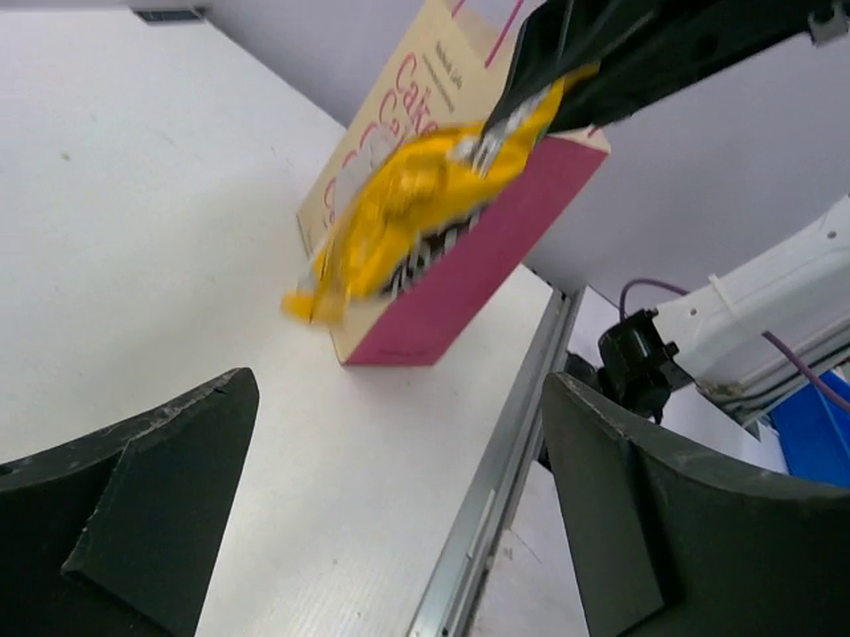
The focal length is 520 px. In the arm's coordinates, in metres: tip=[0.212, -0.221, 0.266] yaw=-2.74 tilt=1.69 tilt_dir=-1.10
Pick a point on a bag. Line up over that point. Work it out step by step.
Bag: at (444, 76)
Spot straight below the gripper: (199, 629)
Error right in the image ≈ 0.030 m
Error up in the image ≈ 0.318 m
Image right, in the arm's axes = (cos(yaw), sin(yaw)) = (cos(-2.74), sin(-2.74)) = (-0.920, -0.391)
Image up, in the arm's axes = (-sin(yaw), cos(yaw)) = (0.391, -0.920)
Move = error right × image right + error up × image up = 0.030 × (-0.920, -0.391) + 0.318 × (0.391, -0.920) = (0.097, -0.304) m
Target = tip + move = (0.212, -0.221) + (0.097, -0.304) = (0.309, -0.525) m
Length of the move = √(0.097² + (-0.304)²) = 0.319 m
Lined up already (within 0.02 m)? 0.319 ≥ 0.02, so no
